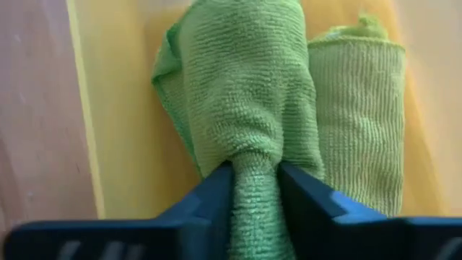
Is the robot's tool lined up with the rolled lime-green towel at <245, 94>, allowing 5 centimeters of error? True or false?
True
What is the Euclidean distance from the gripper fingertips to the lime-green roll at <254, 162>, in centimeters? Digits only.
2.0
